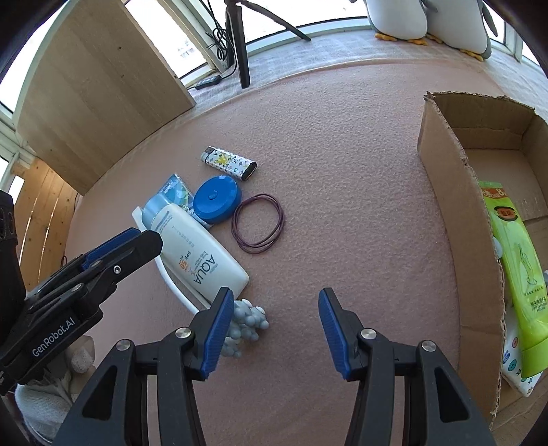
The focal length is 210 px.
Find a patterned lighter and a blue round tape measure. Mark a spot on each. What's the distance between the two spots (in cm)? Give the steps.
Patterned lighter: at (240, 167), depth ≈ 19.9 cm
Blue round tape measure: at (218, 197), depth ≈ 19.2 cm
Offset in the image plane ≈ 3.7 cm
Depth offset = 19.9 - 19.2 = 0.7 cm
Distance = √(offset in the image plane² + depth offset²) = √(3.7² + 0.7²) = 3.8 cm
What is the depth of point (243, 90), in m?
0.27
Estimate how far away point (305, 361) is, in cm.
13.3
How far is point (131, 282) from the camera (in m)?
0.23
